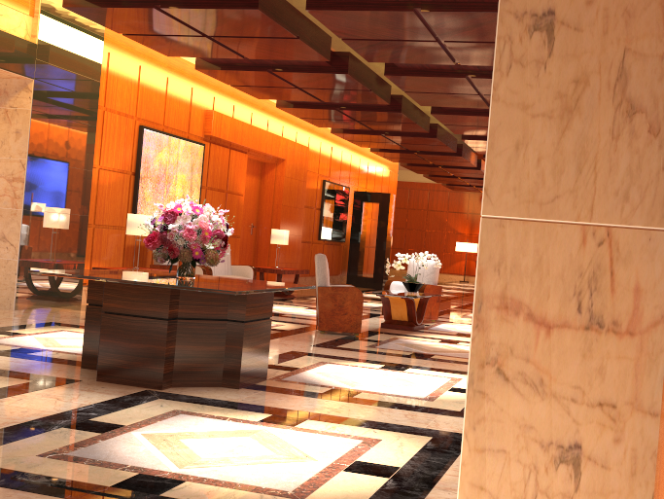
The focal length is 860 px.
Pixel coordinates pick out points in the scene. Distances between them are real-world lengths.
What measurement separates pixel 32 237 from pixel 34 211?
317 mm

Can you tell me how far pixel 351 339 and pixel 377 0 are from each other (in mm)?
4001

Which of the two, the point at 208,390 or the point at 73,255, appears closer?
the point at 208,390

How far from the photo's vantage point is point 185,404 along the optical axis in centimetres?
565

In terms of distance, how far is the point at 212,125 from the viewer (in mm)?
14640

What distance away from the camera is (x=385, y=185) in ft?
85.4

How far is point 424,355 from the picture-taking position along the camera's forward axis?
9151 millimetres

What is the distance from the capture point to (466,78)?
1060 cm

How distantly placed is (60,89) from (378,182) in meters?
15.1

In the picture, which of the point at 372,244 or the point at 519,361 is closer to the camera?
the point at 519,361

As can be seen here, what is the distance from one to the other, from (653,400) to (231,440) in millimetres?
3622

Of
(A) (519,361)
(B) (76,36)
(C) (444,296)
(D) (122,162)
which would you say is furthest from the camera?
(C) (444,296)

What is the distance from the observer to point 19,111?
10.5 metres

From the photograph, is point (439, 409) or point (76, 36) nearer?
point (439, 409)

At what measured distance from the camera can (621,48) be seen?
4.65 feet

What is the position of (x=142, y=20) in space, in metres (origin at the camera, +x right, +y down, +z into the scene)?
(-2.00, -2.42, 9.23)

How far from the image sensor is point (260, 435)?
492 cm

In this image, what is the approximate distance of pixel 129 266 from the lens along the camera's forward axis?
42.2 ft

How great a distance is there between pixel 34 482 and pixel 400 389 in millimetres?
3577

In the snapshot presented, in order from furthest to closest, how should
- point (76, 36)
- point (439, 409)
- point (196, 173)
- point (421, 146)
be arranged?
point (421, 146) > point (196, 173) > point (76, 36) > point (439, 409)

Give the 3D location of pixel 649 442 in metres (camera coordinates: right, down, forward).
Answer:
(0.52, 0.32, 1.39)

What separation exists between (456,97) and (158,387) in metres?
7.26

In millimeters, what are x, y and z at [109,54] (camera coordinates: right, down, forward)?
(-3022, -2649, 11927)
